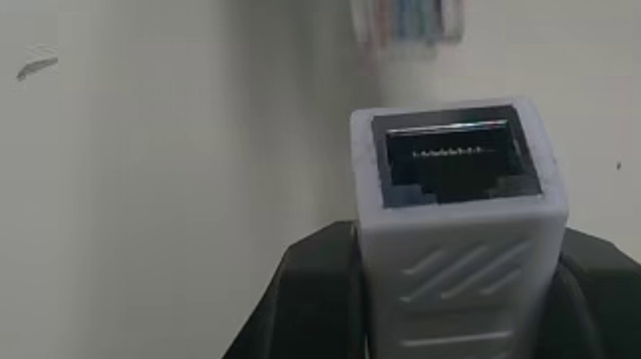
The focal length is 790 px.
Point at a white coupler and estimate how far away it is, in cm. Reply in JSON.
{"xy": [458, 232], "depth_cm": 7.6}
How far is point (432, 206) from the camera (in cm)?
7.6
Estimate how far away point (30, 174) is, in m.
0.114
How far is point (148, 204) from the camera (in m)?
0.111
